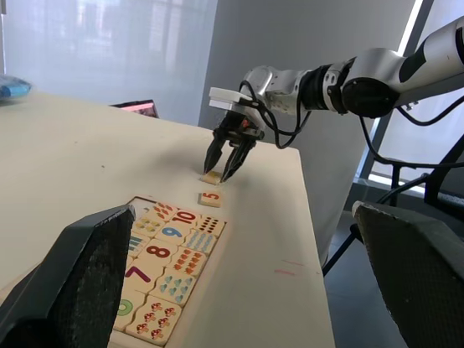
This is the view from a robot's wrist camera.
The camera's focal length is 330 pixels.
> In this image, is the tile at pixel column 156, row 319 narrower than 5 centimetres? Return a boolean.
True
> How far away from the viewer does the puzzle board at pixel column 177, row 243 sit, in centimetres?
About 31.3 centimetres
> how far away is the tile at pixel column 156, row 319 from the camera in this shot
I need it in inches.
About 8.8 inches
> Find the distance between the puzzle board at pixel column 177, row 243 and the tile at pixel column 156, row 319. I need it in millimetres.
About 95 millimetres
